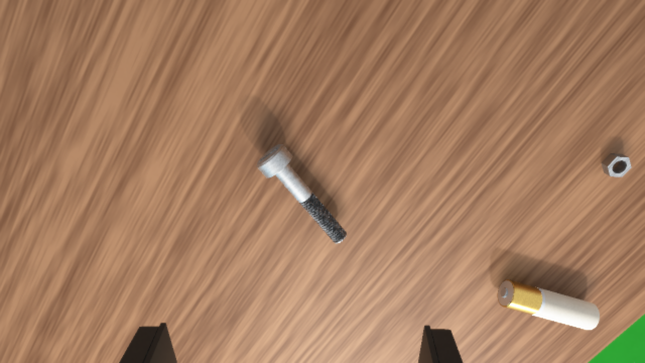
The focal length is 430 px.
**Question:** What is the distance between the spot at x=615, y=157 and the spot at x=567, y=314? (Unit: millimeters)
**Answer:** 82

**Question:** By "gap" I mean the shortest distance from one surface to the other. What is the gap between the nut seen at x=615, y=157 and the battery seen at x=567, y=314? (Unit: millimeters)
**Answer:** 66

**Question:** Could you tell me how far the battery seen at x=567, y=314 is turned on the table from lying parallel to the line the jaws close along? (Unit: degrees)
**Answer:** 19

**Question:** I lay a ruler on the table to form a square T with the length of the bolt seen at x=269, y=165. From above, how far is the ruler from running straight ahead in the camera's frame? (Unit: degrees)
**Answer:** 53

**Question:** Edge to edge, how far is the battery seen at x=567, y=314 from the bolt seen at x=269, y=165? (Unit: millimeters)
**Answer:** 89

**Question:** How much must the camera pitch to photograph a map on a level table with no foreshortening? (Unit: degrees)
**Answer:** 24

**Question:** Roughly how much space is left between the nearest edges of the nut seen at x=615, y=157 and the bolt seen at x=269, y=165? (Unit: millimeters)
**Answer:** 123

